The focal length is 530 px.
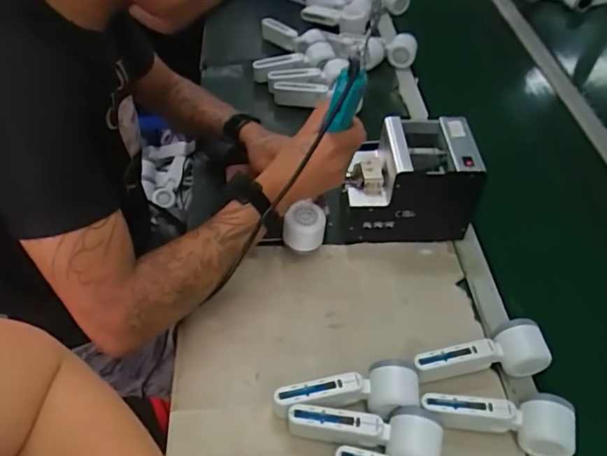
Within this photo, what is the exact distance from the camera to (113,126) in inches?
26.66

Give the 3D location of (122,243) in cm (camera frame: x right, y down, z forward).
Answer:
(-19.3, 1.6, 57.0)

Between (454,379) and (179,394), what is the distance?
1.106ft

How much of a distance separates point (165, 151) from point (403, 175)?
2.887 ft

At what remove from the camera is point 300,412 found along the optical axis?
23.25 inches

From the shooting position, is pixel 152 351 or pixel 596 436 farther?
pixel 152 351

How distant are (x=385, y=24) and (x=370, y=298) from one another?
0.710 metres

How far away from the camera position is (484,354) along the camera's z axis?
63.9 cm

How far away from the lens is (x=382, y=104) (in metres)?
1.014

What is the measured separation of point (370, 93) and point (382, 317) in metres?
0.494

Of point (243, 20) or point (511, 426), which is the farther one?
point (243, 20)

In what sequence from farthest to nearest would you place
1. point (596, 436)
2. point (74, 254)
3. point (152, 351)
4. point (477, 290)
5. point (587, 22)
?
point (587, 22) > point (152, 351) > point (477, 290) > point (596, 436) > point (74, 254)

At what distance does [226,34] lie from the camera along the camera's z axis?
1.116 meters

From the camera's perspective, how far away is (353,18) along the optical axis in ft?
3.698

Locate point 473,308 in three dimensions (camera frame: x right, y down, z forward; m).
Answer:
(0.230, 0.110, 0.725)

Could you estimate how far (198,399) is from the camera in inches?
24.60

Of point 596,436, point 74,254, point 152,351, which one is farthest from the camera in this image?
point 152,351

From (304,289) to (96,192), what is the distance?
0.990 ft

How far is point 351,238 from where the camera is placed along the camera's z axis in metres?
0.781

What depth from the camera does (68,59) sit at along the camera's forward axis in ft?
1.777

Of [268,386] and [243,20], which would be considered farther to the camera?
[243,20]

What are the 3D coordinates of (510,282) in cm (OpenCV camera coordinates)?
(31.4, 8.2, 80.9)

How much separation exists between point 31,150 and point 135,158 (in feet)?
0.767
